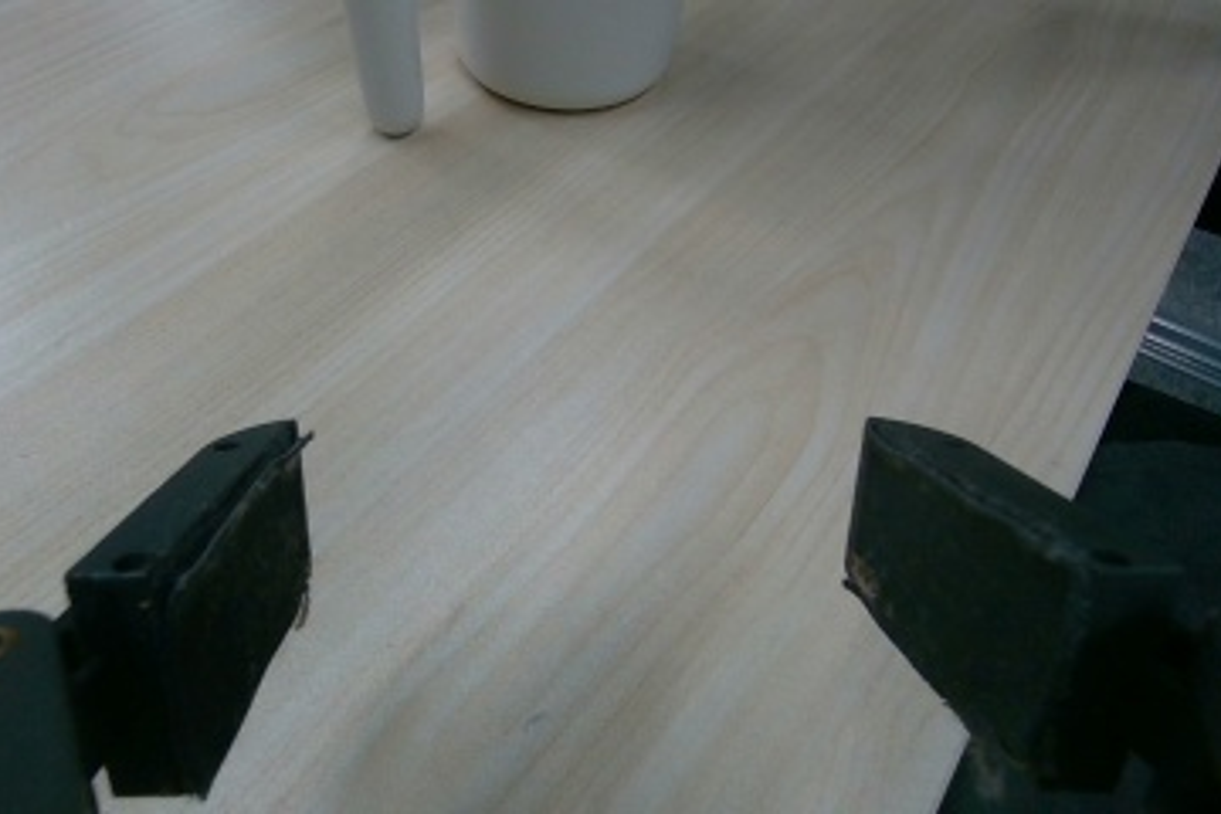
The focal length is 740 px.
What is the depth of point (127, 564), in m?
0.066
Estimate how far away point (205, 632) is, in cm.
7.0
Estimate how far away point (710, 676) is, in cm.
13.1
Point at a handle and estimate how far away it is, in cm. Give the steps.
Location: (395, 66)
Endpoints: (361, 70), (418, 64)
Apparent size = √((418 − 361)² + (70 − 64)²) = 57 px
Actual size ≈ 1.6 cm
Distance = focal length × actual size ÷ apparent size = 740 × 1.6 ÷ 57 = 20.8 cm
